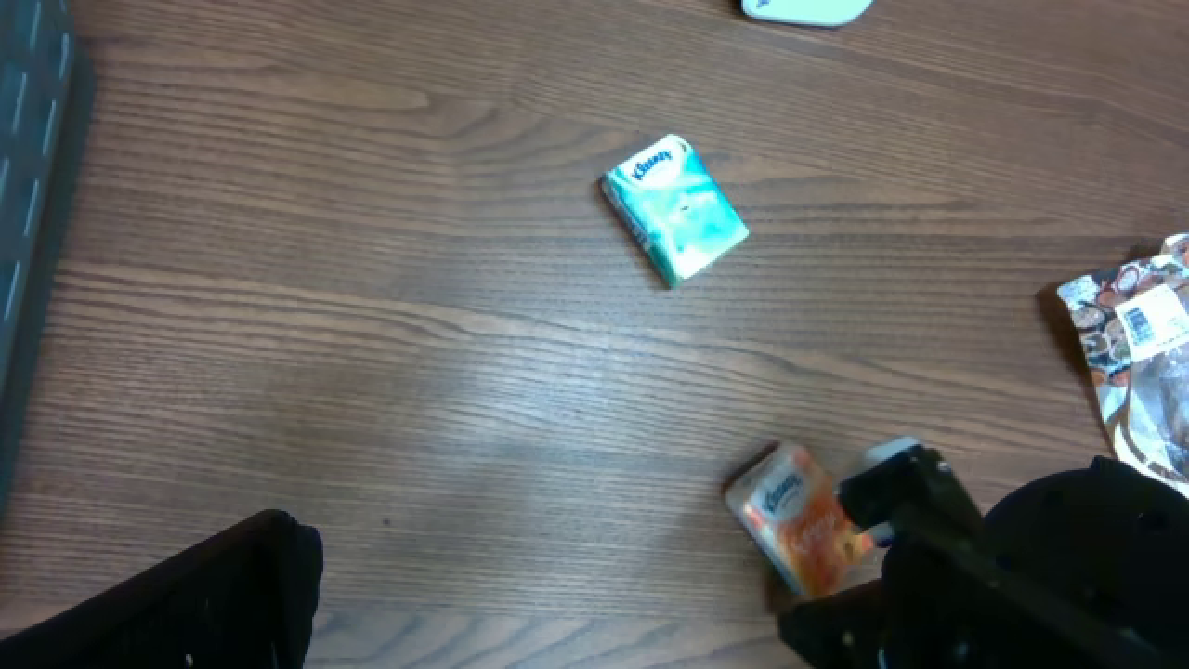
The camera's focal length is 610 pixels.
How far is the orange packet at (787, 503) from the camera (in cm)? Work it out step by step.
Real size ≈ 7.7 cm
Edge pixels: (758, 463), (843, 578)
Size in the image = √((843 - 758)² + (578 - 463)²) = 143 px
Distance from the camera = focal length × real size / size in the image = 610 × 7.7 / 143 = 32.8 cm
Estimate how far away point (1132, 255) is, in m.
0.445
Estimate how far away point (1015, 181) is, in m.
0.430
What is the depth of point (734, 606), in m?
0.346
